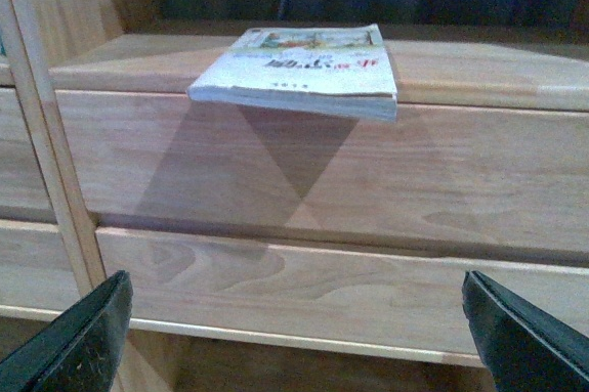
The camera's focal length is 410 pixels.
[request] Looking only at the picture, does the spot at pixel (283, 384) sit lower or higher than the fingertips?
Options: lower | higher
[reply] lower
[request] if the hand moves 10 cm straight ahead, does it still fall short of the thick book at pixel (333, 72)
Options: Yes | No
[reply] Yes
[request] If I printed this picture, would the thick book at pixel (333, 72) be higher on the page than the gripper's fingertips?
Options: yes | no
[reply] yes
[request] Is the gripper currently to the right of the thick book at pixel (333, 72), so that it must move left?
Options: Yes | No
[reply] No
